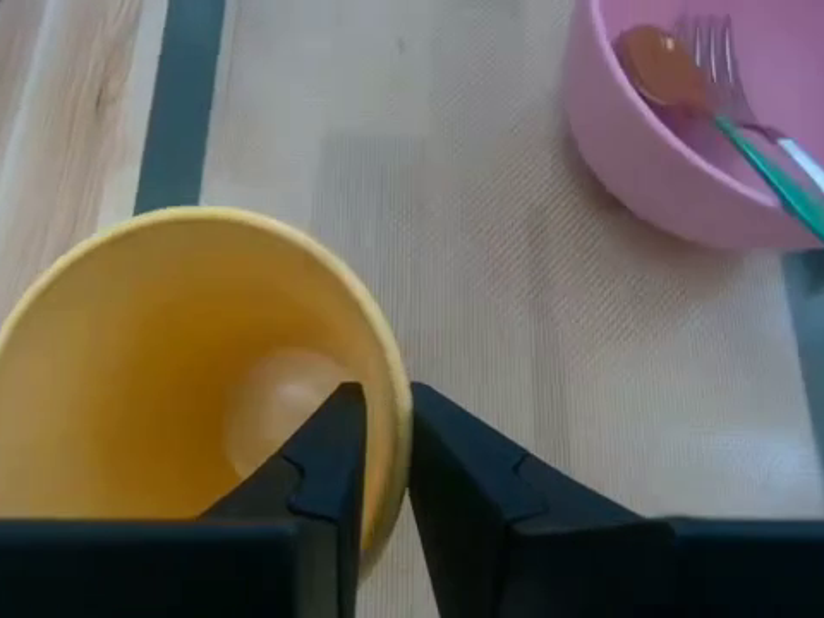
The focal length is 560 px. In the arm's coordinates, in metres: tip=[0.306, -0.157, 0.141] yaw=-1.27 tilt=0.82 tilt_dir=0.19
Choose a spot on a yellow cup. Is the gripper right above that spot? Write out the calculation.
Yellow cup: at (199, 323)
Going straight down, the gripper lands at: (386, 411)
Gap right in the image ≈ -0.042 m
Gap up in the image ≈ 0.028 m
Image right, in the arm's axes = (cos(yaw), sin(yaw)) = (cos(-1.27), sin(-1.27)) = (0.296, -0.955)
Image up, in the arm's axes = (-sin(yaw), cos(yaw)) = (0.955, 0.296)
Move = gap right × image right + gap up × image up = -0.042 × (0.296, -0.955) + 0.028 × (0.955, 0.296) = (0.014, 0.048) m
Target = tip + move = (0.306, -0.157) + (0.014, 0.048) = (0.320, -0.109) m
Length of the move = √(0.014² + 0.048²) = 0.050 m
Lined up (within 0.02 m)? 0.050 ≥ 0.02, so no
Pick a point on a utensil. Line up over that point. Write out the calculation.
Utensil: at (661, 67)
Going straight down, the gripper lands at: (386, 411)
Gap right in the image ≈ 0.131 m
Gap up in the image ≈ 0.162 m
Image right, in the arm's axes = (cos(yaw), sin(yaw)) = (cos(-1.27), sin(-1.27)) = (0.296, -0.955)
Image up, in the arm's axes = (-sin(yaw), cos(yaw)) = (0.955, 0.296)
Move = gap right × image right + gap up × image up = 0.131 × (0.296, -0.955) + 0.162 × (0.955, 0.296) = (0.193, -0.077) m
Target = tip + move = (0.306, -0.157) + (0.193, -0.077) = (0.499, -0.234) m
Length of the move = √(0.193² + (-0.077)²) = 0.208 m
Lined up already (within 0.02 m)? 0.208 ≥ 0.02, so no
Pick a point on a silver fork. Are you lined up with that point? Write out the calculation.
Silver fork: at (702, 31)
Going straight down, the gripper lands at: (386, 411)
Gap right in the image ≈ 0.160 m
Gap up in the image ≈ 0.191 m
Image right, in the arm's axes = (cos(yaw), sin(yaw)) = (cos(-1.27), sin(-1.27)) = (0.296, -0.955)
Image up, in the arm's axes = (-sin(yaw), cos(yaw)) = (0.955, 0.296)
Move = gap right × image right + gap up × image up = 0.160 × (0.296, -0.955) + 0.191 × (0.955, 0.296) = (0.230, -0.096) m
Target = tip + move = (0.306, -0.157) + (0.230, -0.096) = (0.536, -0.253) m
Length of the move = √(0.230² + (-0.096)²) = 0.249 m
Lined up (within 0.02 m)? 0.249 ≥ 0.02, so no
